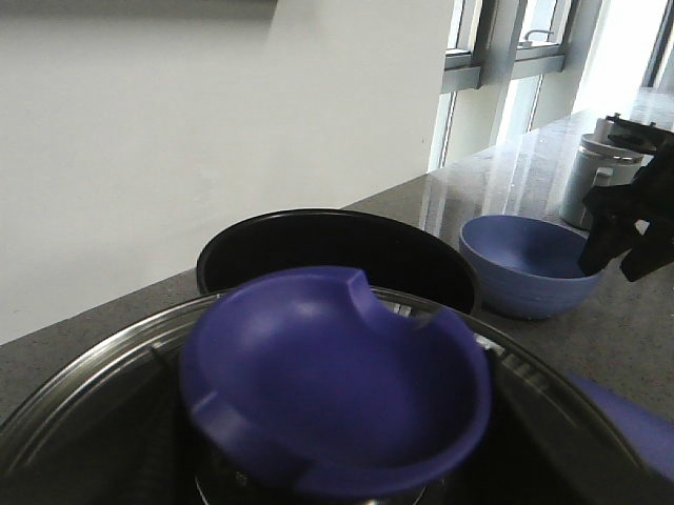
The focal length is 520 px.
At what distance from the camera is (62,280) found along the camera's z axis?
1.494ft

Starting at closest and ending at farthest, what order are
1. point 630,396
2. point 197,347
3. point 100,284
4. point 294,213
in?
1. point 197,347
2. point 294,213
3. point 630,396
4. point 100,284

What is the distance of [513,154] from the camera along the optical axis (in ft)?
3.515

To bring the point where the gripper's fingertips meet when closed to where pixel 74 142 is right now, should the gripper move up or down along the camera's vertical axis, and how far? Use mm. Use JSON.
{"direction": "up", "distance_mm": 104}

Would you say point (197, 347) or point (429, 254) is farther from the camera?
point (429, 254)

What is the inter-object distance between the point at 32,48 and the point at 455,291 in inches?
13.37

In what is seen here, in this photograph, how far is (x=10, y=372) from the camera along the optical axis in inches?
16.06

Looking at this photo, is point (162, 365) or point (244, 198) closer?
point (162, 365)

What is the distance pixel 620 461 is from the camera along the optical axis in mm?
73

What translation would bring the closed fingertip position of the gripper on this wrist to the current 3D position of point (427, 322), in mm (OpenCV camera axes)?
(21, -12, 3)

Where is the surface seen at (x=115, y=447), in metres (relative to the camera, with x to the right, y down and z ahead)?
(-0.034, 0.033, 0.080)

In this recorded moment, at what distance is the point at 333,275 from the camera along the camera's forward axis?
0.425ft

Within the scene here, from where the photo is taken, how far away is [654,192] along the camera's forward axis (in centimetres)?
44.2

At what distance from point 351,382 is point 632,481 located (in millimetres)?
58

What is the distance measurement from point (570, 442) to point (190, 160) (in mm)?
478

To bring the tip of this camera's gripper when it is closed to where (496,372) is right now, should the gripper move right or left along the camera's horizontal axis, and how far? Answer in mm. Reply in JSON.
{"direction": "right", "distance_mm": 32}

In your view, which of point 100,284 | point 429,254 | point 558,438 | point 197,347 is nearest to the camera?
point 558,438

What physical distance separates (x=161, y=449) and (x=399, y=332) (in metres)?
0.055

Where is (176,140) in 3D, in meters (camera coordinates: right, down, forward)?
(-0.152, -0.086, 0.491)

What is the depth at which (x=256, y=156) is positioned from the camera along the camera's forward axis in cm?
57.9

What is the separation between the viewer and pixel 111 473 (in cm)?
7.8

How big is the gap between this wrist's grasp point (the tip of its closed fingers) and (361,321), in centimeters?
1.5

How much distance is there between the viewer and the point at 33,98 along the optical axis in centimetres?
38.4

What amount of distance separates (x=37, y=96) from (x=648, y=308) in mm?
620

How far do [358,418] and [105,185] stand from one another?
41.0 cm

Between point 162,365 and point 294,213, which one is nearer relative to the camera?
point 162,365

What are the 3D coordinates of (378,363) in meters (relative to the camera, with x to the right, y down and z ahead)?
(0.009, 0.029, 0.116)
